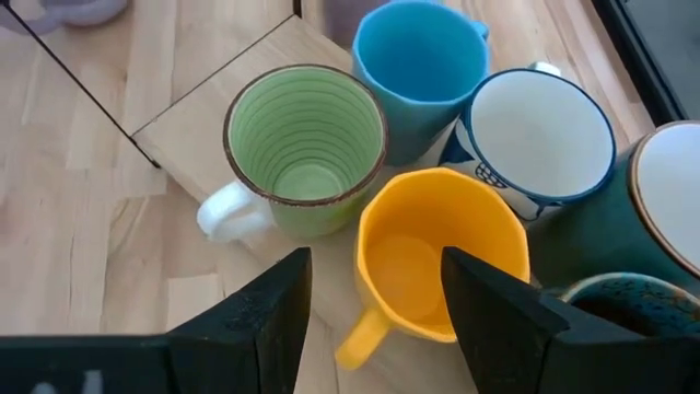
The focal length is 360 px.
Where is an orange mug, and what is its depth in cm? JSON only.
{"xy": [431, 257], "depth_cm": 26.2}
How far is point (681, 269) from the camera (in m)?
0.169
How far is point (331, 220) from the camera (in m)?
0.218
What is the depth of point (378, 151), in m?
0.188
